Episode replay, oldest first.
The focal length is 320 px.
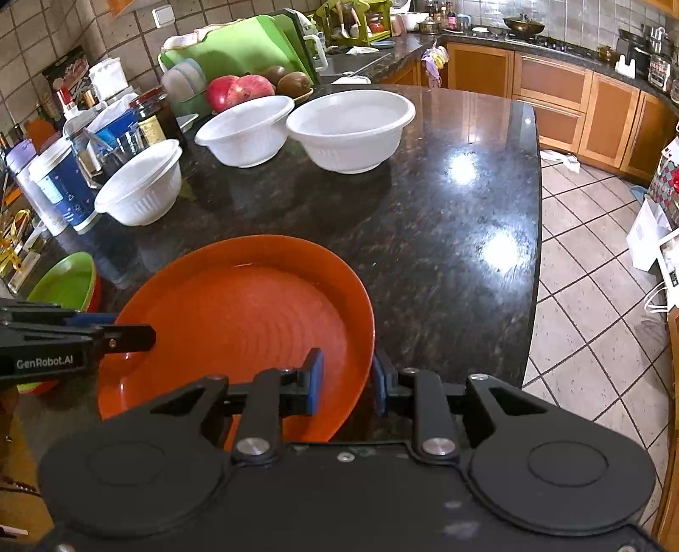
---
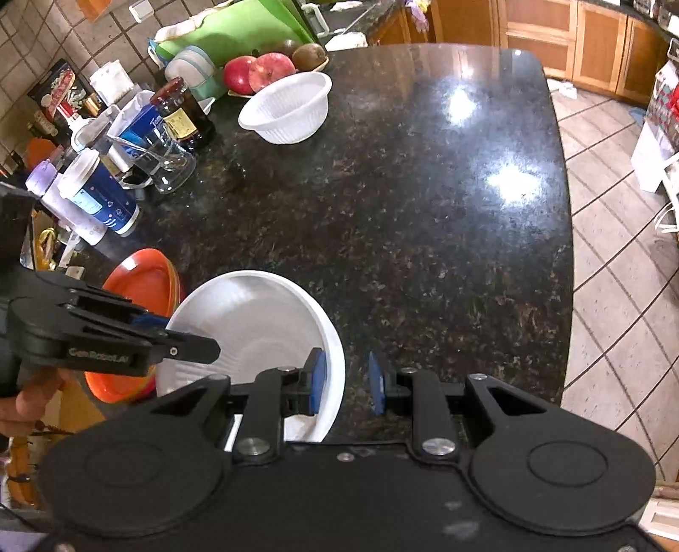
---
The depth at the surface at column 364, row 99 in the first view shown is 319 mm.
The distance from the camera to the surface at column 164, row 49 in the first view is 572 mm.
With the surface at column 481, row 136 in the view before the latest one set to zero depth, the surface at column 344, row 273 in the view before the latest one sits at -170 mm.
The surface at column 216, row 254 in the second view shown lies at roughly 336 mm from the camera.
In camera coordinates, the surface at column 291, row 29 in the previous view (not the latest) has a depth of 553 mm.
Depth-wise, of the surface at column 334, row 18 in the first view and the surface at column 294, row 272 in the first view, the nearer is the surface at column 294, row 272 in the first view.
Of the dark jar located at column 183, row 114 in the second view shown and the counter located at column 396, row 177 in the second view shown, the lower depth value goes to the counter.
